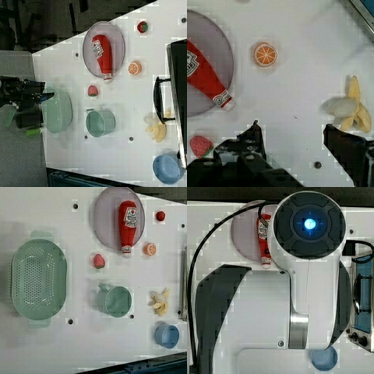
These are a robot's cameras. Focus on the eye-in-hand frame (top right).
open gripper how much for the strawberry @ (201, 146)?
Looks like 5.3 cm.

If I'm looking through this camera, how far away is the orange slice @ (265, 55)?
54.4 cm or so.

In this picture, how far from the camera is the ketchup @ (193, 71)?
Roughly 49.5 cm.

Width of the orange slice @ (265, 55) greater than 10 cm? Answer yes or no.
No.

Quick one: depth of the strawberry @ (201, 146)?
Roughly 54.3 cm.

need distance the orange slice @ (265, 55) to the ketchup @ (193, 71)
Best guess: 16.4 cm.

